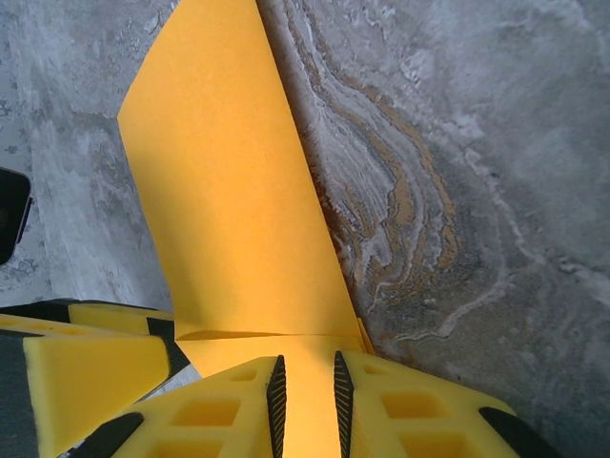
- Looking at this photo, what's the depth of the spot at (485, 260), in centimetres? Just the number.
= 6.7
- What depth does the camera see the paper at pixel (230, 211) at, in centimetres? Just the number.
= 12.3
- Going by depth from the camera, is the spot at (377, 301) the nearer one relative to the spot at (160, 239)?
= Yes
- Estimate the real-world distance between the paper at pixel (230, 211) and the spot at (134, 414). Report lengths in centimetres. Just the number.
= 7.0
